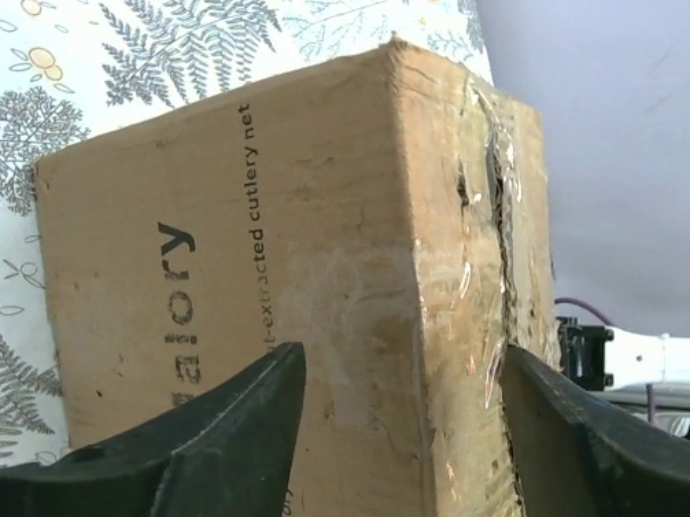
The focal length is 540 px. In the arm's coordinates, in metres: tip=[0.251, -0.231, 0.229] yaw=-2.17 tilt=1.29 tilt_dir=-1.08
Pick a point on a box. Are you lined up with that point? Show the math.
Box: pixel (347, 207)
Where the gripper would land if lowered vertically: (166, 358)
Gap right in the image ≈ -0.018 m, after correcting for the viewing angle (in raw pixels, the point is right of the landing spot)
Gap up in the image ≈ 0.039 m
Image right, in the arm's axes = (cos(yaw), sin(yaw)) = (cos(-2.17), sin(-2.17)) = (-0.564, -0.826)
Image up, in the arm's axes = (-sin(yaw), cos(yaw)) = (0.826, -0.564)
Move = gap right · image right + gap up · image up = -0.018 · (-0.564, -0.826) + 0.039 · (0.826, -0.564) = (0.042, -0.007) m
New position = tip + move = (0.251, -0.231) + (0.042, -0.007) = (0.293, -0.238) m
Length of the move = √(0.042² + (-0.007)²) = 0.043 m
Lined up (within 0.02 m)? 0.043 ≥ 0.02, so no
